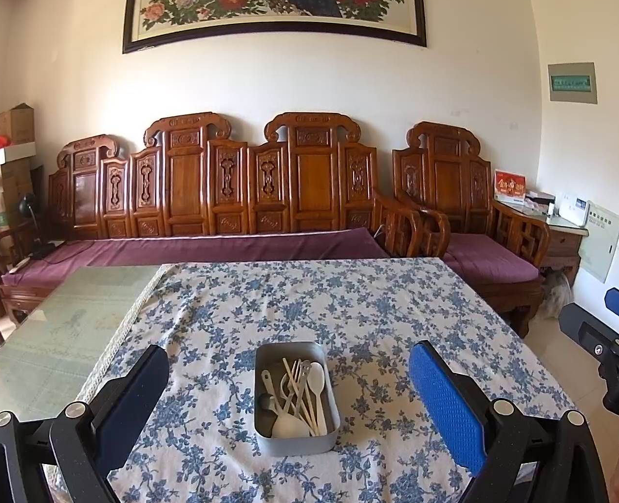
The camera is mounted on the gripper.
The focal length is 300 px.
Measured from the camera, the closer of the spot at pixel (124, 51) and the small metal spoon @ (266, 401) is the small metal spoon @ (266, 401).
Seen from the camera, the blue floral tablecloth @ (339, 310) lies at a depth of 73.3 centimetres.
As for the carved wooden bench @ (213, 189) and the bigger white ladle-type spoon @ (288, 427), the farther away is the carved wooden bench.
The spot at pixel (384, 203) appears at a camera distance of 142.8 centimetres.
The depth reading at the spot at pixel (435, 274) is 92.5 centimetres.
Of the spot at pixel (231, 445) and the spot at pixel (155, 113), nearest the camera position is the spot at pixel (231, 445).
